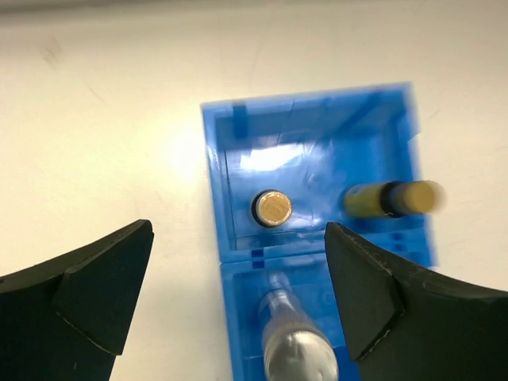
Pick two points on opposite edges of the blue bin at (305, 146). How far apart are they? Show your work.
Actual size ≈ 20.8 cm
Edge pixels: (219, 249), (425, 225)
Apparent size = √((425 − 219)² + (249 − 225)²) = 207 px
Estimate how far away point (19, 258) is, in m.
0.404
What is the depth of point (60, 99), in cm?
42.0
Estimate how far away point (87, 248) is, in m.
0.105
